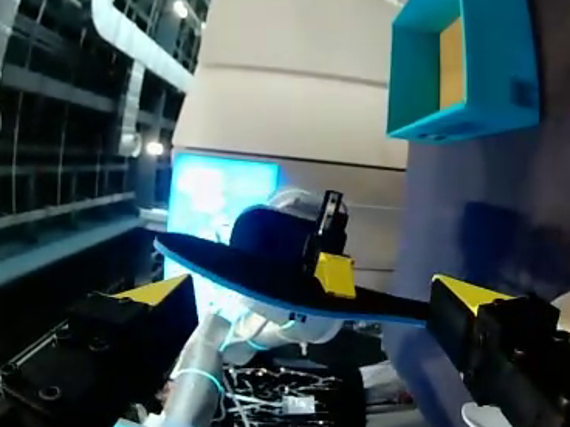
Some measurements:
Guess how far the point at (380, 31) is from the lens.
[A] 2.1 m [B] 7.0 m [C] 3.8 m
A
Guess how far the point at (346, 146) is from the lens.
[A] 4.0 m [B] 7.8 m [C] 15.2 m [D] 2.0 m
D
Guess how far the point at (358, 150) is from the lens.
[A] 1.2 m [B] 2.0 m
B
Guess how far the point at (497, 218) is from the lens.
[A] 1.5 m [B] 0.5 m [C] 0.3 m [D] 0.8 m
B
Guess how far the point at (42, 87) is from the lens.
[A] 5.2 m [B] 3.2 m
B
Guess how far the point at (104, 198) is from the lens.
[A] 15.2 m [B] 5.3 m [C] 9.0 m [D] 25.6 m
B
